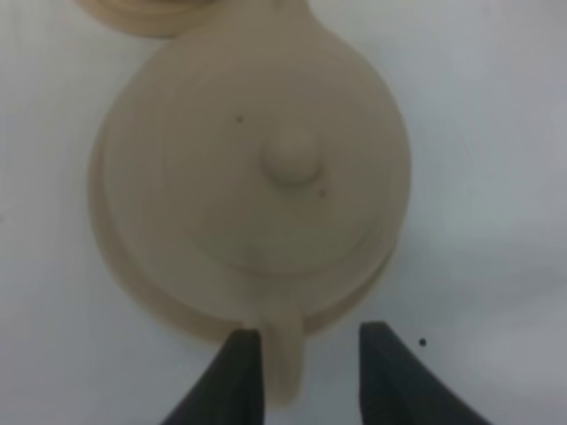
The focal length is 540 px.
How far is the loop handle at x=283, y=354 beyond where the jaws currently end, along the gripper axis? Estimated 2.6 in.
